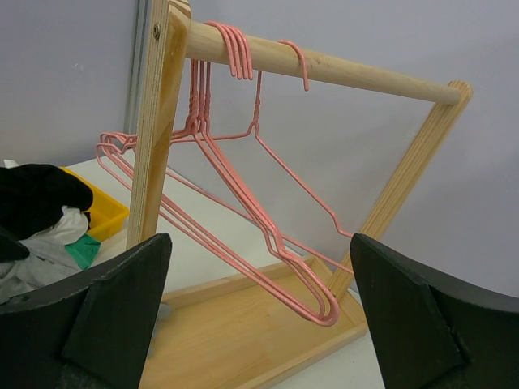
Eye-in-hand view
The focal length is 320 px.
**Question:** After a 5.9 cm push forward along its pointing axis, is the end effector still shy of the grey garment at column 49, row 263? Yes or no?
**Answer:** yes

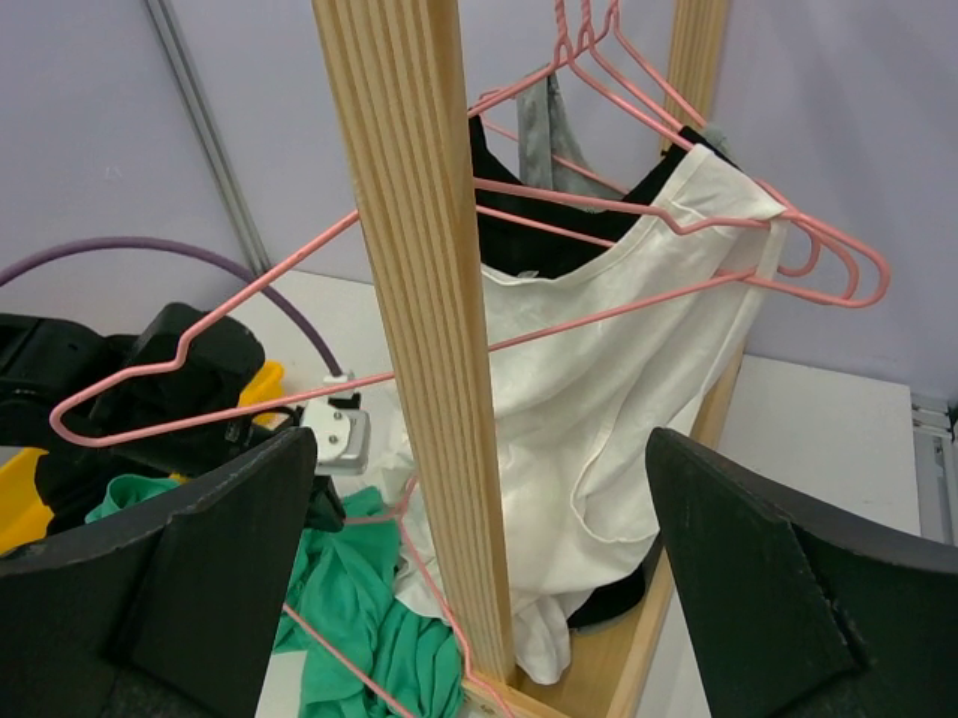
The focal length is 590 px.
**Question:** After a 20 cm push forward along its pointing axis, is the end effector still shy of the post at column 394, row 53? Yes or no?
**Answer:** no

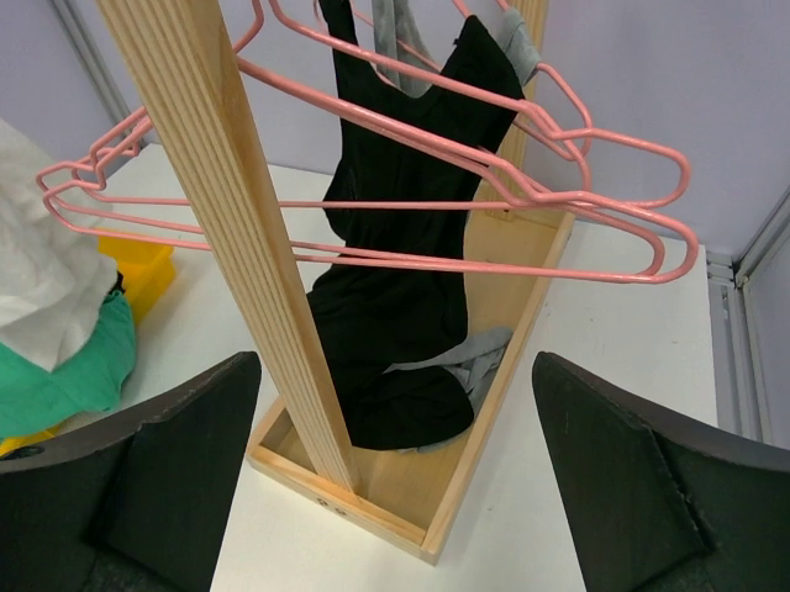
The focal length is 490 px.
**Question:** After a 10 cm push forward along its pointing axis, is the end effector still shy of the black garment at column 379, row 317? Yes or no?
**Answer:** yes

